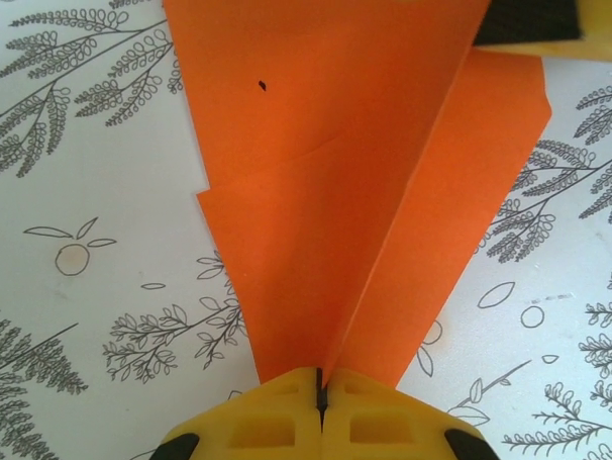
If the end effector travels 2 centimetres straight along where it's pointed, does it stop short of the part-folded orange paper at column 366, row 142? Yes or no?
yes
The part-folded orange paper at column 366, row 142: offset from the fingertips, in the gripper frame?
1.1 centimetres right; 5.1 centimetres up; 3.3 centimetres forward
